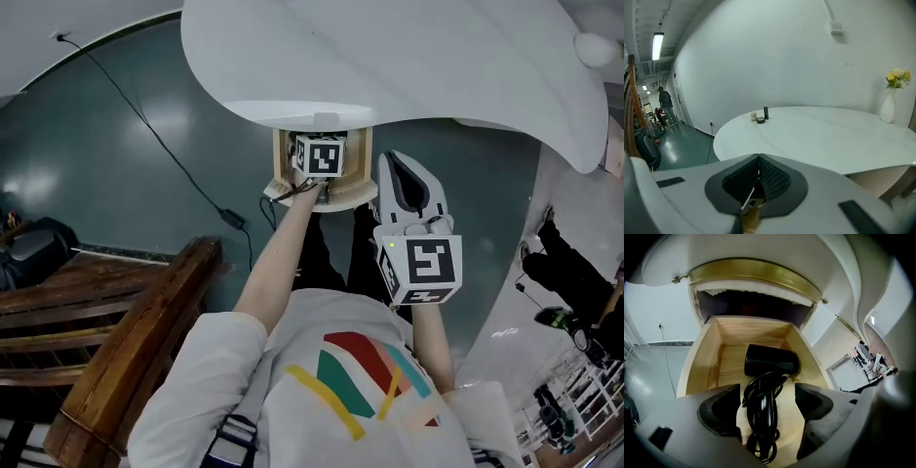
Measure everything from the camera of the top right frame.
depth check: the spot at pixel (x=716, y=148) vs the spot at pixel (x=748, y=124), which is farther spot at pixel (x=748, y=124)
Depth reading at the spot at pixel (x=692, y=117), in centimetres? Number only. 175.1
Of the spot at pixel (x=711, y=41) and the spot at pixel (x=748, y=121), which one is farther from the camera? spot at pixel (x=711, y=41)
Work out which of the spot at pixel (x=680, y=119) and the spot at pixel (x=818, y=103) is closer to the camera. spot at pixel (x=818, y=103)
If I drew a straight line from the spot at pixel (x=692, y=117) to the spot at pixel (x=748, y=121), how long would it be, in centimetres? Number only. 237.3
